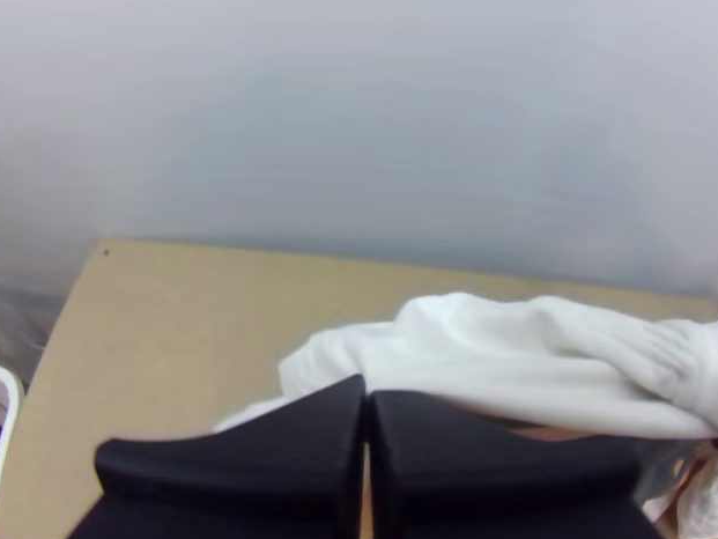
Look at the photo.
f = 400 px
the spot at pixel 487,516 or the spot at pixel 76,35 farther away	The spot at pixel 76,35
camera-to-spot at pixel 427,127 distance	38.1cm
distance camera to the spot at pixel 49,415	29.7cm
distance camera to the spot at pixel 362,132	38.5cm
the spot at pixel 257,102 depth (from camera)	35.6cm
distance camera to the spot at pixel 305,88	34.8cm
